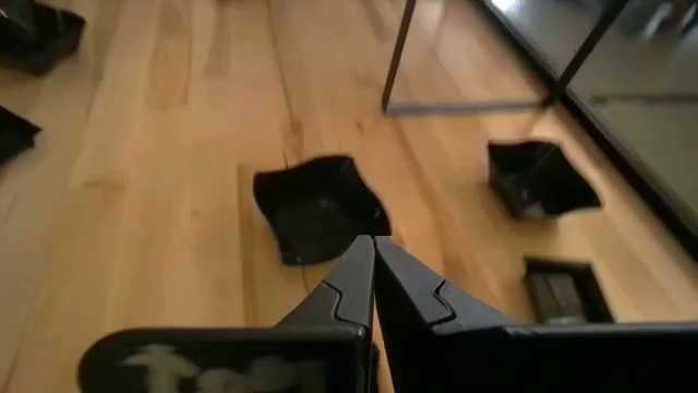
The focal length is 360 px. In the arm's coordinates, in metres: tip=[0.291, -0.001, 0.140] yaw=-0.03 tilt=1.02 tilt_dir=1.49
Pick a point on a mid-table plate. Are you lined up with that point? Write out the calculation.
Mid-table plate: at (316, 207)
Spot straight below the gripper: (344, 367)
Offset right in the image ≈ -0.025 m
Offset up in the image ≈ 0.124 m
Image right, in the arm's axes = (cos(yaw), sin(yaw)) = (cos(-0.03), sin(-0.03)) = (1.000, -0.030)
Image up, in the arm's axes = (-sin(yaw), cos(yaw)) = (0.030, 1.000)
Move = offset right × image right + offset up × image up = -0.025 × (1.000, -0.030) + 0.124 × (0.030, 1.000) = (-0.021, 0.125) m
Target = tip + move = (0.291, -0.001) + (-0.021, 0.125) = (0.270, 0.124) m
Length of the move = √((-0.021)² + 0.125²) = 0.127 m
Lined up (within 0.02 m)? 0.127 ≥ 0.02, so no
